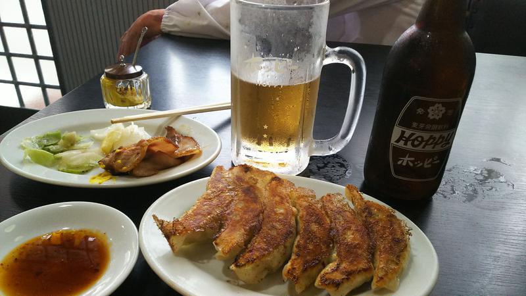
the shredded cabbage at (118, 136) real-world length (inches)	2.2
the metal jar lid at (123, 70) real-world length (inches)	1.7
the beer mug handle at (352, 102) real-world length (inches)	4.0
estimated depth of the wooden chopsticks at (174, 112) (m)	0.575
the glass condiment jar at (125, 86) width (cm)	5.9
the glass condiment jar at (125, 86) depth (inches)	24.0
